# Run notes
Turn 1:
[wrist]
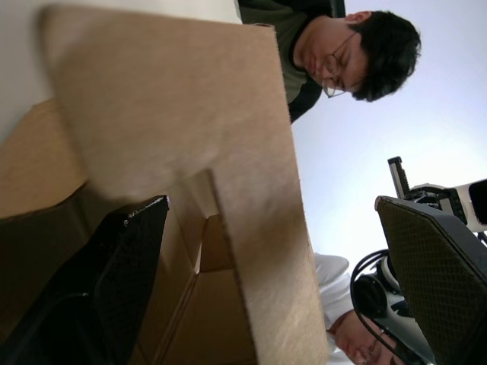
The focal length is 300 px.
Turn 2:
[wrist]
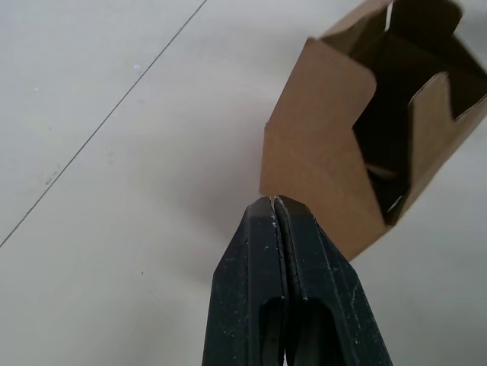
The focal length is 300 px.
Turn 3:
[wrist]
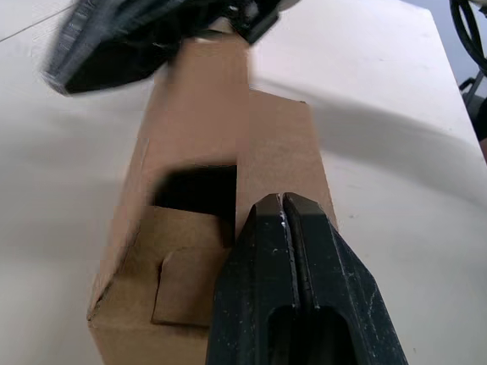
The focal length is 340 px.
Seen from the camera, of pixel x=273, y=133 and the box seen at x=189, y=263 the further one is pixel x=273, y=133.
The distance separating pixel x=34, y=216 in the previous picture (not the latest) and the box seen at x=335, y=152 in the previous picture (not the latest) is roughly 19.1 centimetres.
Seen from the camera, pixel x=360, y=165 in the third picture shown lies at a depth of 24.1 centimetres.
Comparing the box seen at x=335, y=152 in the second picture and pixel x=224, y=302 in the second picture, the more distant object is the box seen at x=335, y=152 in the second picture.
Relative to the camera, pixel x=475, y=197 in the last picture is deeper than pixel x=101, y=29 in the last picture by 16.2 centimetres.
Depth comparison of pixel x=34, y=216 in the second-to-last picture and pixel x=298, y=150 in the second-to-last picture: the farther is pixel x=34, y=216 in the second-to-last picture.
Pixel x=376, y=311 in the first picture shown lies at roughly 40.2 centimetres from the camera.
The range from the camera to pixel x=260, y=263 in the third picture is 6.3 centimetres.
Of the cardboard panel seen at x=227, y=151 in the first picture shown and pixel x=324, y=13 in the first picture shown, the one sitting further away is pixel x=324, y=13 in the first picture shown.
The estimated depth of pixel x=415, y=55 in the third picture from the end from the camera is 77.5 centimetres.
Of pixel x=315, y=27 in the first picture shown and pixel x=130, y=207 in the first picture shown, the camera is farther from pixel x=315, y=27 in the first picture shown.
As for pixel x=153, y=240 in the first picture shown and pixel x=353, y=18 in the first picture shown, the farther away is pixel x=353, y=18 in the first picture shown.
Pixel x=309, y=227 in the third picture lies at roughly 7.0 centimetres from the camera.
